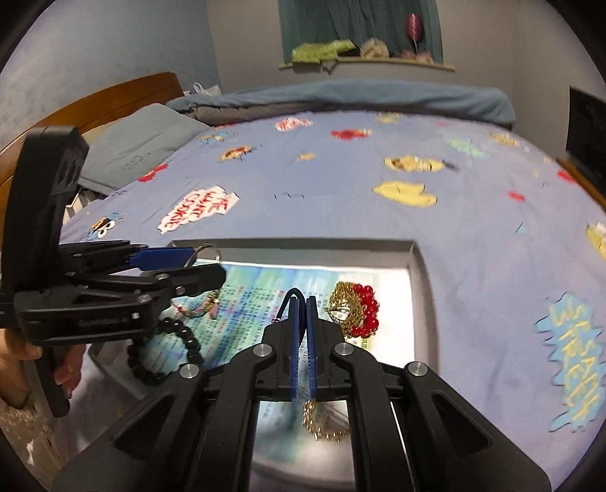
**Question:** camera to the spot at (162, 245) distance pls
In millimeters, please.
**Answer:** 332 mm

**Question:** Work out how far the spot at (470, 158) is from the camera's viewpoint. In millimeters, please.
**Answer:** 404 mm

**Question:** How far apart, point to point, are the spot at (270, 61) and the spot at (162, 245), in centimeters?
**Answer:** 223 cm

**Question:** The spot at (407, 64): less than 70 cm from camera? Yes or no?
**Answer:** no

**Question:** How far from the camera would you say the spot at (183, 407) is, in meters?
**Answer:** 0.05 m

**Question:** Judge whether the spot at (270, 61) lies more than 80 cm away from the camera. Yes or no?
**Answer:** yes

